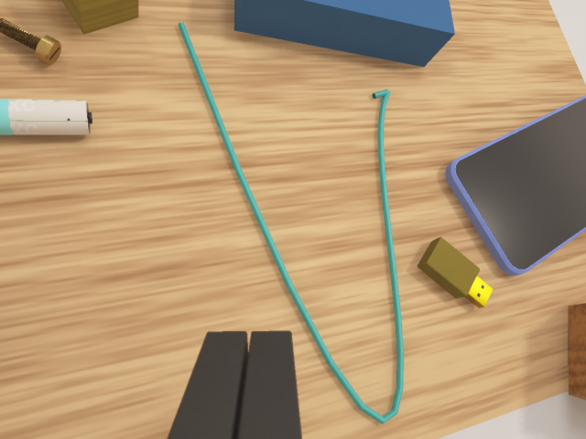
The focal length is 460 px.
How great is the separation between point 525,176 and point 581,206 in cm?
4.1

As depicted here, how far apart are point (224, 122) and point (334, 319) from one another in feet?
0.356

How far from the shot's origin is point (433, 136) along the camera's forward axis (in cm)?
26.3

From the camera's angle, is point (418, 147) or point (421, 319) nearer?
point (421, 319)

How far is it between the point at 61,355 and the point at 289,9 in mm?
188

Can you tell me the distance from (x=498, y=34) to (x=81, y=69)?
0.262m

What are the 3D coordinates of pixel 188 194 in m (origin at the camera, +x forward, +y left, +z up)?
(0.207, 0.047, 0.011)

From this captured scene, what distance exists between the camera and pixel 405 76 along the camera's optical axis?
271 mm

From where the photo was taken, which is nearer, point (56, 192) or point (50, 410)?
point (50, 410)

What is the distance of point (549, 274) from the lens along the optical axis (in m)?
0.258

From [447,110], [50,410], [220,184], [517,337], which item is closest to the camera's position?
[50,410]

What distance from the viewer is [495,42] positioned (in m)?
0.306

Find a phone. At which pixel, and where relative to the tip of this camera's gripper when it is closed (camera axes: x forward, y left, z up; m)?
(526, 187), offset (0.151, -0.144, 0.054)

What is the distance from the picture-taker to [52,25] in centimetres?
21.2

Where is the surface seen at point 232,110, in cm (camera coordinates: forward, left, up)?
(22.7, 3.0, 5.4)

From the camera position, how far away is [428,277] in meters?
0.232

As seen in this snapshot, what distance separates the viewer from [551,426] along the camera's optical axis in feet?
0.748

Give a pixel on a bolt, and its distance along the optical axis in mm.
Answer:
(41, 47), 196 mm

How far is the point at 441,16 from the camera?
252 mm

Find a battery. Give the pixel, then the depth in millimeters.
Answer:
(44, 117), 184 millimeters

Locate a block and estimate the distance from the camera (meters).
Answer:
(353,26), 0.242 meters

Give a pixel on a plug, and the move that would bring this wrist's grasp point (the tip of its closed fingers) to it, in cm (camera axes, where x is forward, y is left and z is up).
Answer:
(454, 273), offset (11.6, -9.1, 0.9)
